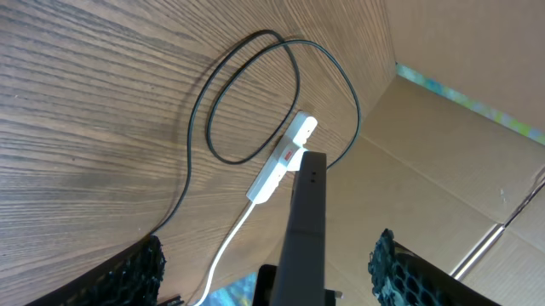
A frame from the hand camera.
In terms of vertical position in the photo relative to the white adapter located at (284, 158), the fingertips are further down.
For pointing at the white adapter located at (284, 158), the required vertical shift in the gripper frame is down.
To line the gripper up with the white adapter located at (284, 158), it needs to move 21 mm right.
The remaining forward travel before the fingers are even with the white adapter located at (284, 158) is 385 mm.
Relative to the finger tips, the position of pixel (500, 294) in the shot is lower.
